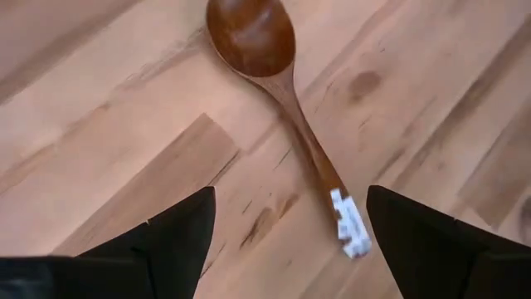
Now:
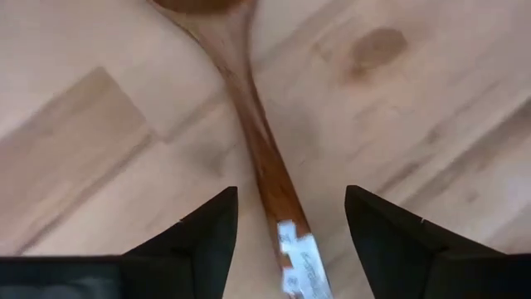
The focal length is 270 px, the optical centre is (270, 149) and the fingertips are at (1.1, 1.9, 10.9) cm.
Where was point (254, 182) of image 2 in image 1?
[305, 173]
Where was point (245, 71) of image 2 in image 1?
[295, 103]
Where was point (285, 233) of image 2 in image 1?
[335, 197]
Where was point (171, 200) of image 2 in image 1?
[256, 191]
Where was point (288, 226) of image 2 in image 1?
[336, 192]
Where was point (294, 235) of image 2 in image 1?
[340, 197]
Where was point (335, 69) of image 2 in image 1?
[341, 98]
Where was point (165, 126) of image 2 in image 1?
[247, 145]
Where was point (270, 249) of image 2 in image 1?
[325, 213]
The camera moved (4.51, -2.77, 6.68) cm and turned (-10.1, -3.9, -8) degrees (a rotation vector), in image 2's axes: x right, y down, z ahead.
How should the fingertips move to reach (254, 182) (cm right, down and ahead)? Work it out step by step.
Match in image 1: (305, 173)
Lens distortion: small
With the camera's turn undone = (305, 173) rotated by (10.1, 3.9, 8) degrees = (323, 131)
Shift in x = 323 - 254 = 69 px
Pixels from centre = 323 - 270 = 53 px
Depth = (focal length * move right - pixels from centre * move ahead) / shift = (270 * 4.51 - 53 * 6.68) / 69 = (1217.7 - 354.04) / 69 = 863.66 / 69 = 12.5 cm
Right of the camera = (x - centre x) * depth / focal length = (254 - 270) * 12.5 / 270 = -0.7 cm
Down from the camera = (y - centre y) * depth / focal length = (182 - 149) * 12.5 / 270 = 1.5 cm
From the fingertips = (right, down, depth) - fingertips = (-0.7, 1.5, 12.5) - (1.1, 1.9, 10.9) = (-1.8, -0.4, 1.6) cm
Would closing now pinch that exact spot? no
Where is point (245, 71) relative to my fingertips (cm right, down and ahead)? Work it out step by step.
Match in image 1: (295, 103)
Lens distortion: small
With the camera's turn undone = (295, 103) rotated by (10.1, 3.9, 8) degrees = (325, 57)
Shift in x = 325 - 245 = 80 px
Pixels from centre = 325 - 270 = 55 px
Depth = (focal length * move right - pixels from centre * move ahead) / shift = (270 * 4.51 - 55 * 6.68) / 80 = (1217.7 - 367.4) / 80 = 850.3 / 80 = 10.6 cm
Right of the camera = (x - centre x) * depth / focal length = (245 - 270) * 10.6 / 270 = -1.0 cm
Down from the camera = (y - centre y) * depth / focal length = (71 - 149) * 10.6 / 270 = -3.1 cm
From the fingertips = (right, down, depth) - fingertips = (-1.0, -3.1, 10.6) - (1.1, 1.9, 10.9) = (-2.1, -5.0, -0.3) cm
Would closing now pinch that exact spot? no
